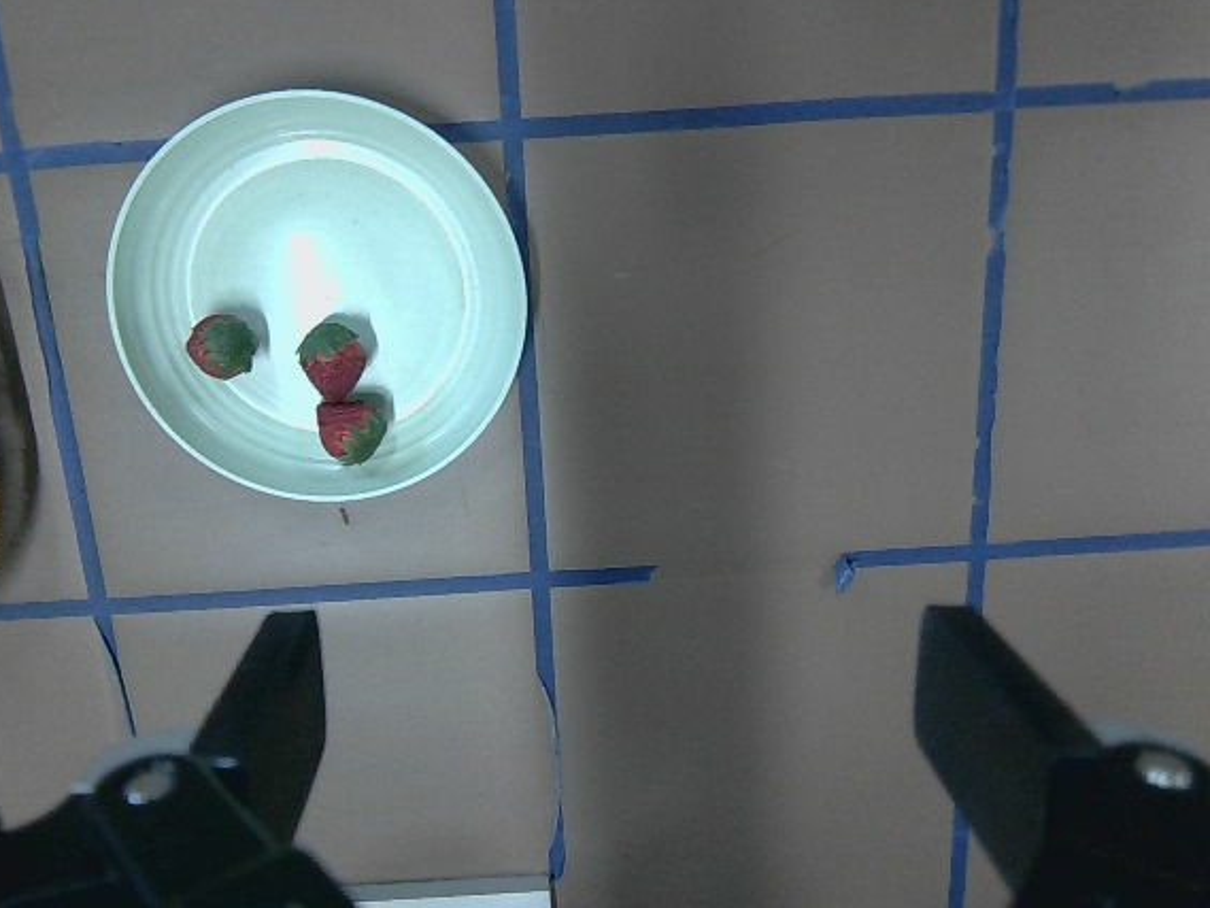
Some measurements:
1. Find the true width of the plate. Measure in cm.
roughly 19.7cm
